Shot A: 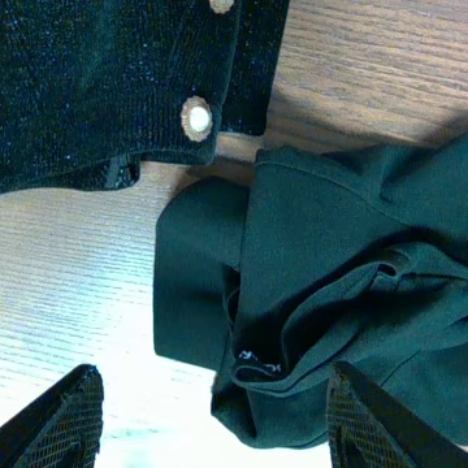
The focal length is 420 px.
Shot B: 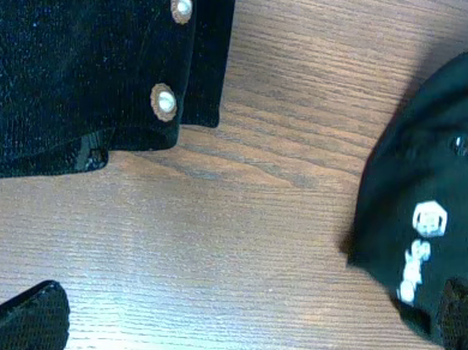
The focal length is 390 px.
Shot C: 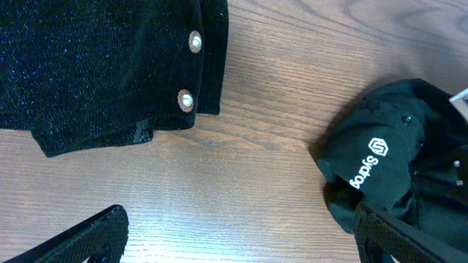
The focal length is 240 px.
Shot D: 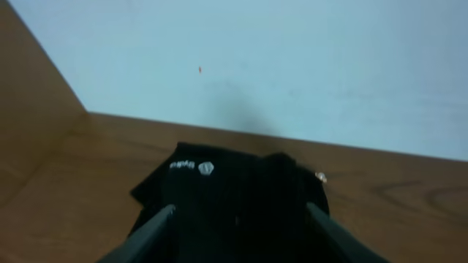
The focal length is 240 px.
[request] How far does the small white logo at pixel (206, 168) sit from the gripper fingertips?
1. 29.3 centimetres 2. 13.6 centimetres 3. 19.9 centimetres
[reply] 1.
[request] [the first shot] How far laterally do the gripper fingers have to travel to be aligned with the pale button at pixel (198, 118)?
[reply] 0.3 centimetres to the left.
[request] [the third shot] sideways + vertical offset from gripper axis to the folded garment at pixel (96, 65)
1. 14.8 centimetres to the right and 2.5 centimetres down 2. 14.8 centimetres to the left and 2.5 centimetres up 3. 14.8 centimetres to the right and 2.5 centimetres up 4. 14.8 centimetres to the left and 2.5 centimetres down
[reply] 2.
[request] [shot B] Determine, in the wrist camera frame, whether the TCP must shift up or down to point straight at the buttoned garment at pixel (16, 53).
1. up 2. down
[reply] 1.
